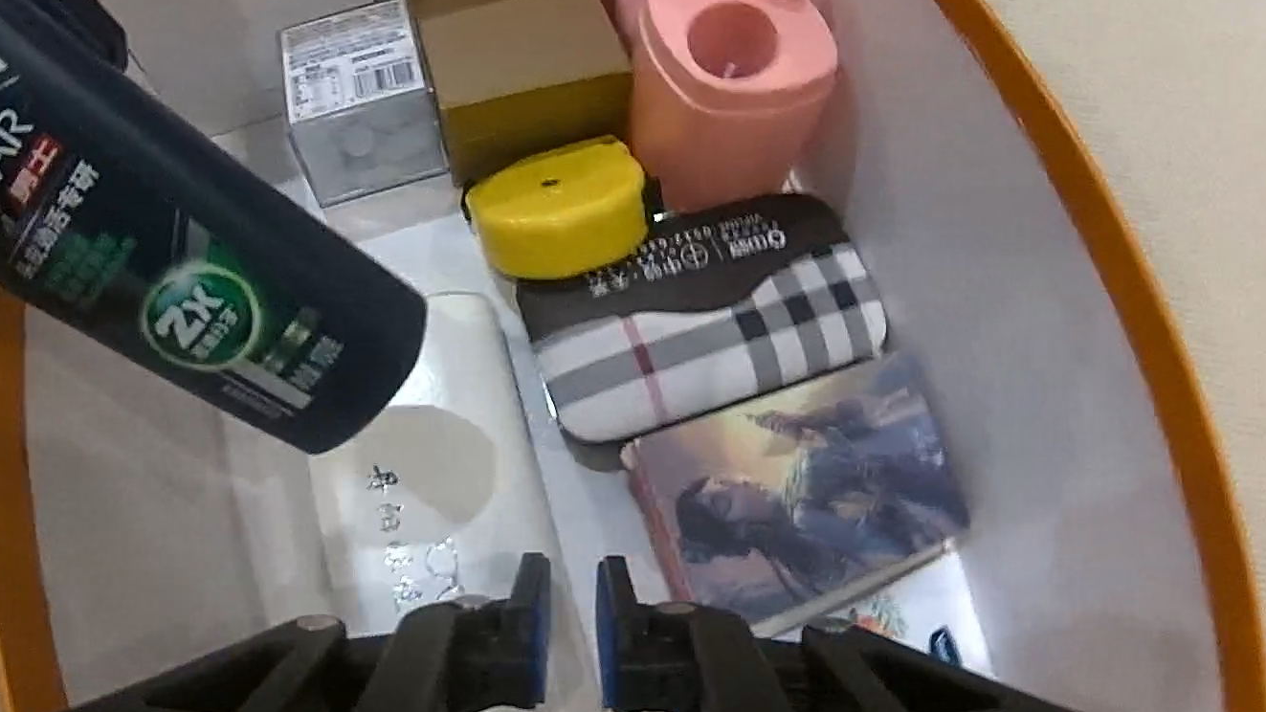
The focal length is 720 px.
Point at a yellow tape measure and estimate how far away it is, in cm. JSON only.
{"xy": [559, 217], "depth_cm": 18.2}
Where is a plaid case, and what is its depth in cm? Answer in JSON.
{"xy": [712, 322], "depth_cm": 18.9}
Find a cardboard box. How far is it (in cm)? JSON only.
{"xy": [521, 45], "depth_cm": 18.9}
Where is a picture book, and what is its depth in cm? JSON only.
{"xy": [798, 485], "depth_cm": 17.7}
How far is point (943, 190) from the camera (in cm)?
15.8
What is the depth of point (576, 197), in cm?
18.5
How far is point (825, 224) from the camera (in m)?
0.202
